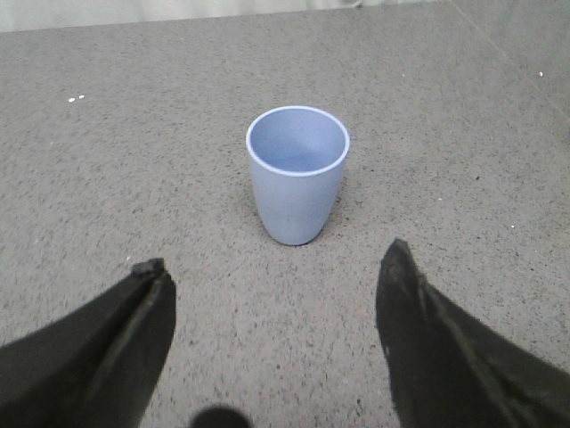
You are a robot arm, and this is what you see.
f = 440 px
Width across the cup, please. Measure in cm.
About 7.0 centimeters
From where this photo was taken, how far away is the cup (cm)?
About 37.5 centimeters
The cup — how long is it (cm)?
About 11.7 centimeters
